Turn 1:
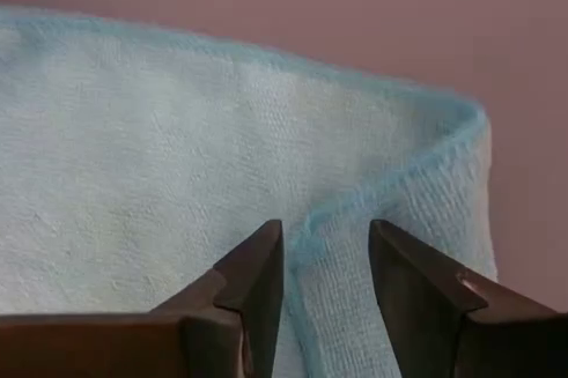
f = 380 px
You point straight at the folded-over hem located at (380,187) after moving 2 cm right and 1 cm up.
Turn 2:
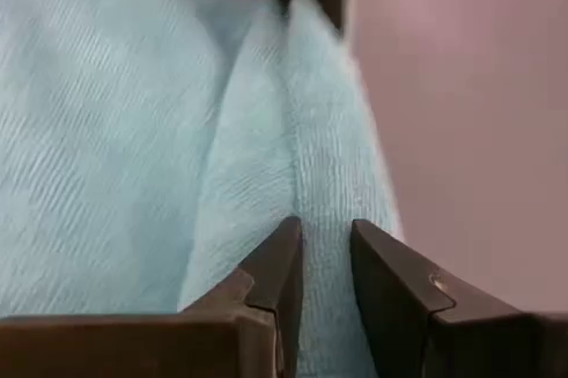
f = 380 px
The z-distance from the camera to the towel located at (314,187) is 13 cm.
